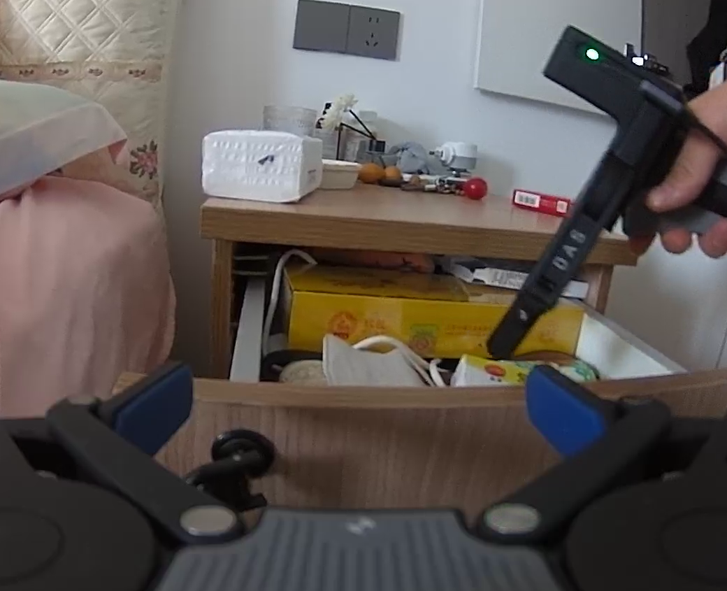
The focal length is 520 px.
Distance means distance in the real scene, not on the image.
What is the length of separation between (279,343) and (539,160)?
690 mm

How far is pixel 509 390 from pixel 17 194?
430 millimetres

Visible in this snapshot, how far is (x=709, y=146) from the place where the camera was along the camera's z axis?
215 mm

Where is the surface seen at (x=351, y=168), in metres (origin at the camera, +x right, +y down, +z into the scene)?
(-0.014, -0.147, 0.585)

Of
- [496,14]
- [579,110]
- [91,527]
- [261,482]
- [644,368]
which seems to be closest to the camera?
[91,527]

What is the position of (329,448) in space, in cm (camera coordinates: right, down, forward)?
(-1.3, 5.7, 18.7)

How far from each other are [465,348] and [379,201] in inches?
6.94

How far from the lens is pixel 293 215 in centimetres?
38.7

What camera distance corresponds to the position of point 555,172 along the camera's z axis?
90.7 cm

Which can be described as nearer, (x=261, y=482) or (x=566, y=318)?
(x=261, y=482)

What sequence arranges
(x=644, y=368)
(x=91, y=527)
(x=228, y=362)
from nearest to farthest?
(x=91, y=527) < (x=644, y=368) < (x=228, y=362)

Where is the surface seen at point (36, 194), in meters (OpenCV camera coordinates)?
(-0.296, -0.084, 0.392)

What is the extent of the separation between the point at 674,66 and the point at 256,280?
0.952 meters

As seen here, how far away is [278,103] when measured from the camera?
78.0 cm

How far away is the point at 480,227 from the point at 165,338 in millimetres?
356

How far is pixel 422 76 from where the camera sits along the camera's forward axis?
0.810 m

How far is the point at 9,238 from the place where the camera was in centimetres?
29.6

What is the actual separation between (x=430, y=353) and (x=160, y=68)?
0.537 metres

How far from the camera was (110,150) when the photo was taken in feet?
1.657

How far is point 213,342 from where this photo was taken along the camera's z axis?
41.7 cm

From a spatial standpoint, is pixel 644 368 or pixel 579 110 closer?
pixel 644 368

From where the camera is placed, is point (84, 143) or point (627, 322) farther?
point (627, 322)

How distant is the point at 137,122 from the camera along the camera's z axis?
0.631 m
